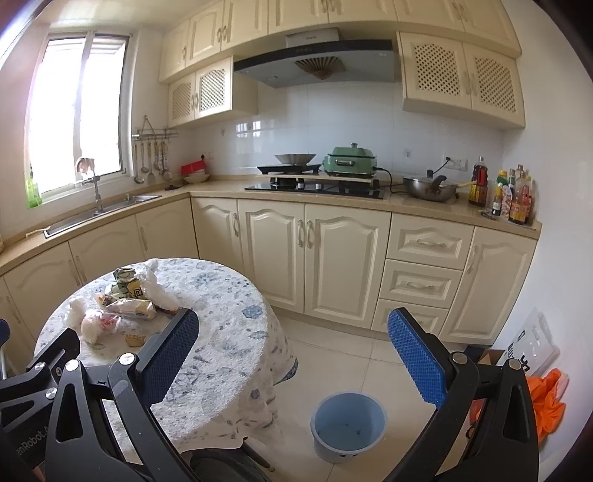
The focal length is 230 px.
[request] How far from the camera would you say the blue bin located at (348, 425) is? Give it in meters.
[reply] 0.671 m
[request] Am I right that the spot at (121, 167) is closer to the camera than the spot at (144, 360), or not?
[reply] no
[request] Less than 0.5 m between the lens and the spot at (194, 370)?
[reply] yes
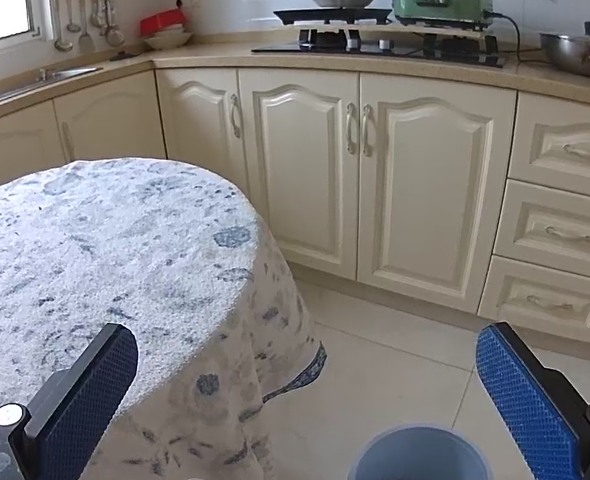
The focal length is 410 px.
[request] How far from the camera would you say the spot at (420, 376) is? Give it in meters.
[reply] 1.057 m
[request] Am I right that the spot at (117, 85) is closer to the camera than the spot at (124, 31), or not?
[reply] yes
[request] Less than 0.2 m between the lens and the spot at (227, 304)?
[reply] no
